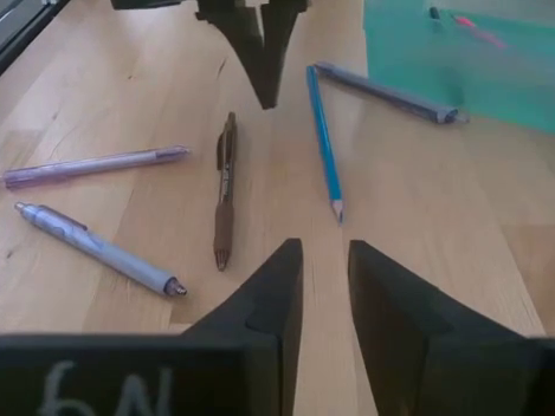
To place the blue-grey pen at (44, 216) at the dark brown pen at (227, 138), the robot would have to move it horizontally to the right in the image.
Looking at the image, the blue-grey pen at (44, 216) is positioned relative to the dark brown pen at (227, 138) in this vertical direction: down.
